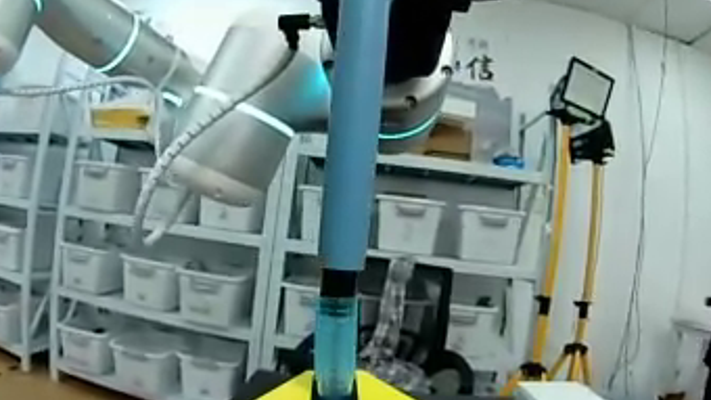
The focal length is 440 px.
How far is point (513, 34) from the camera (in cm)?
234.9
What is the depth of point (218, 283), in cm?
180.9
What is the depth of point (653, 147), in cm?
220.6
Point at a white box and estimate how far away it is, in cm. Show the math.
Pixel: (488, 229)
Opposite edges: (486, 260), (491, 208)
Size in pixels = √((491 - 486)² + (260 - 208)²) = 52 px
Physical size ≈ 22.3 cm
Depth = focal length × physical size / size in pixels = 440 × 22.3 / 52 = 188.7 cm
